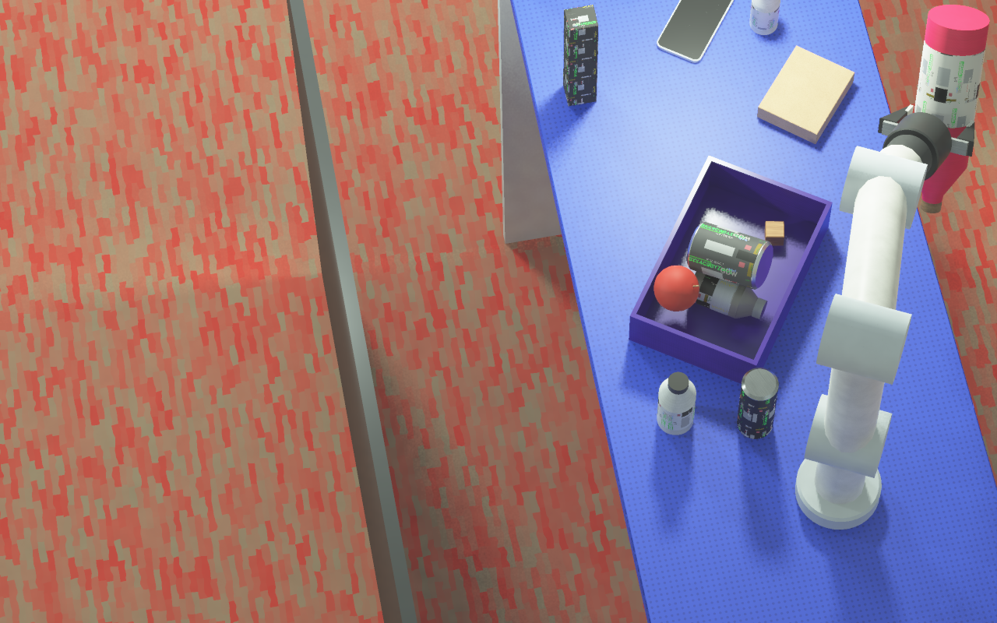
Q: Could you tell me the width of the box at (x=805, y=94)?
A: The box at (x=805, y=94) is approximately 0.1 m in width.
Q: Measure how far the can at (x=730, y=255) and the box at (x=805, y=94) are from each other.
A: The straight-line distance between the can at (x=730, y=255) and the box at (x=805, y=94) is 0.4 m.
